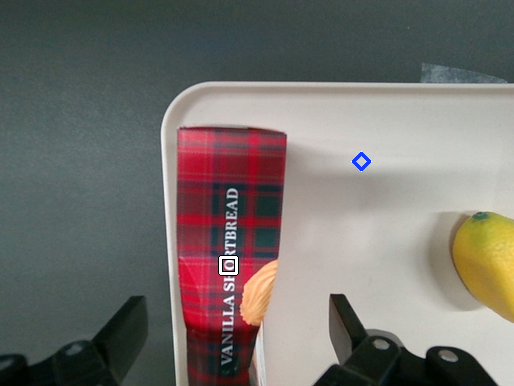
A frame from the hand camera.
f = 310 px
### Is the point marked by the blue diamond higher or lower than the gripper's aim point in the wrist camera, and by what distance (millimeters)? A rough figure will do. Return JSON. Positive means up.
{"up_mm": 67}

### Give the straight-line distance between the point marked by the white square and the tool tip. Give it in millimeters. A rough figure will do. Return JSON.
{"value_mm": 52}

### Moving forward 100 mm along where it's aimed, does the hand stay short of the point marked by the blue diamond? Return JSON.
{"value": false}

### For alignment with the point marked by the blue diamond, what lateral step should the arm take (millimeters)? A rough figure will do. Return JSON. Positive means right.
{"right_mm": 87}

